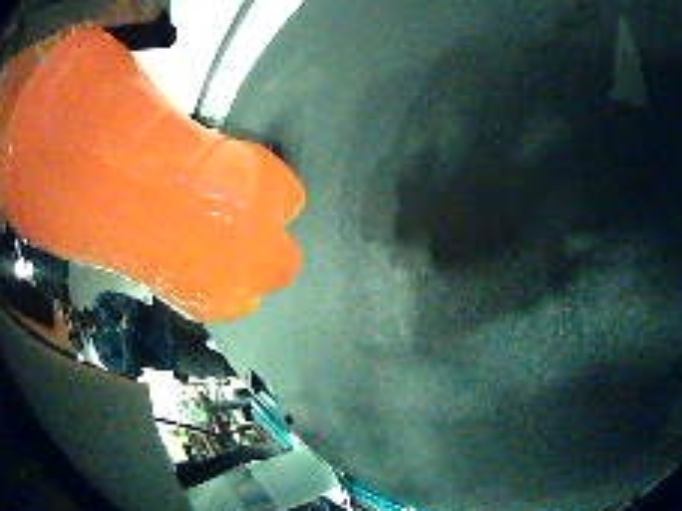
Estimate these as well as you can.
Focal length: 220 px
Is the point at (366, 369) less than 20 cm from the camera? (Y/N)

Y

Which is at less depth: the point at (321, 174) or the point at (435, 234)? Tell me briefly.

The closer one is the point at (435, 234).

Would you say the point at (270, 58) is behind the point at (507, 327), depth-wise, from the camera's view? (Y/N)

Y

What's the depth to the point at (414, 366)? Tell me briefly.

I'd say 13.1 cm.

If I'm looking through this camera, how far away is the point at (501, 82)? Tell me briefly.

The camera is 8.3 cm from the point at (501, 82).

